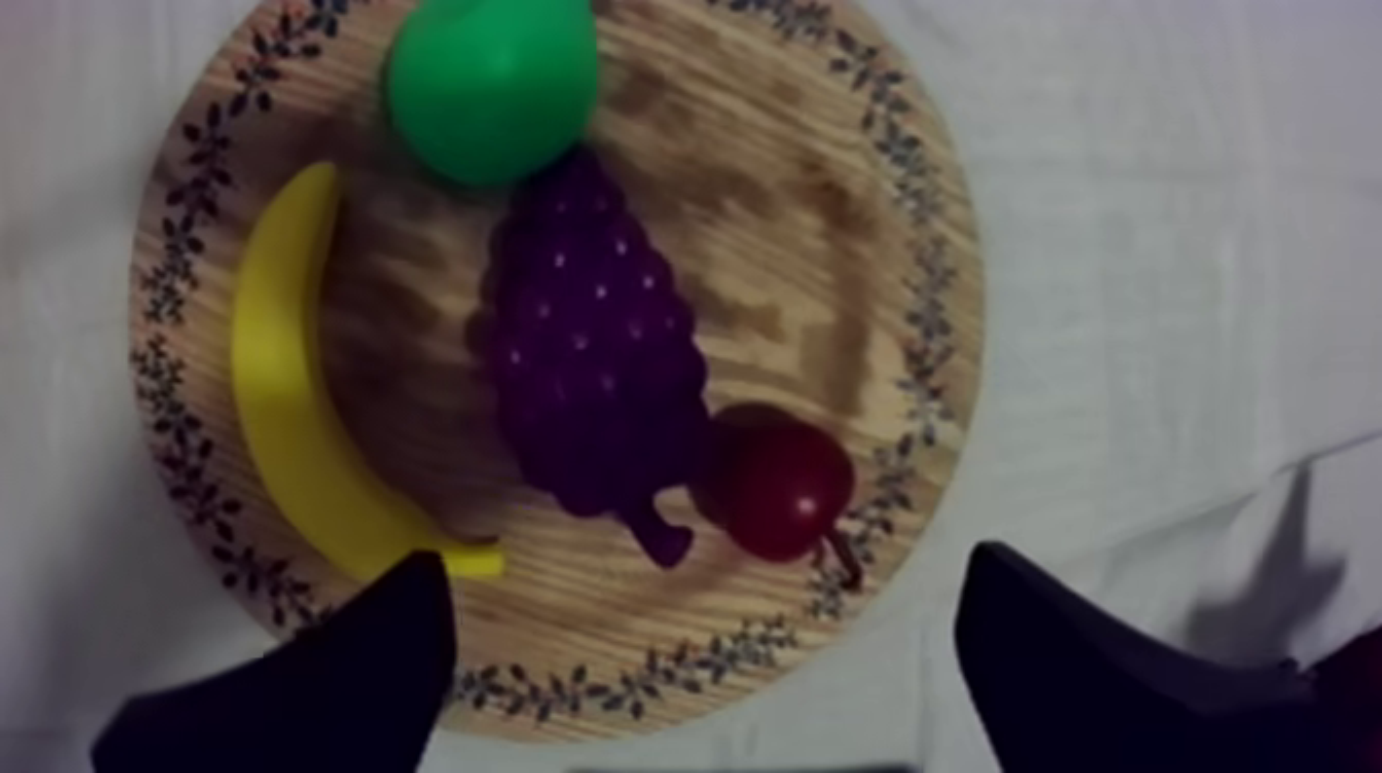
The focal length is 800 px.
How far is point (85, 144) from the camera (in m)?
0.231
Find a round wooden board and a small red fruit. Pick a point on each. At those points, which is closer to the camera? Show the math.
Round wooden board: at (823, 225), depth ≈ 29.1 cm
Small red fruit: at (778, 484), depth ≈ 25.9 cm
Compare the depths: 25.9 < 29.1
Closer: small red fruit
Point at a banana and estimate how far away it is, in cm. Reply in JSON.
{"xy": [288, 391], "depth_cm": 23.1}
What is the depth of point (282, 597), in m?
0.267
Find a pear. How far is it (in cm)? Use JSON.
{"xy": [496, 85], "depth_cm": 20.9}
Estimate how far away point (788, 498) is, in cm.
25.8
